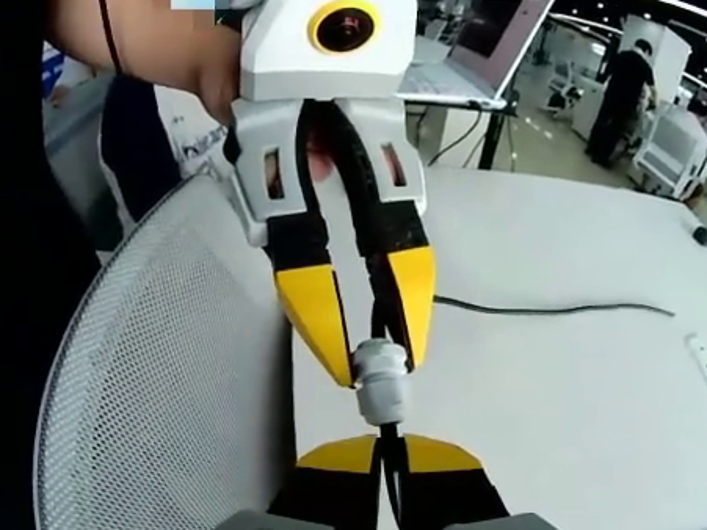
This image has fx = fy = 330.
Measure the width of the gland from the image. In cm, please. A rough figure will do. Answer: 2
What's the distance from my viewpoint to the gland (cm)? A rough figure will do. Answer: 11
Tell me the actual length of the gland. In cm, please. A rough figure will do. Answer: 3
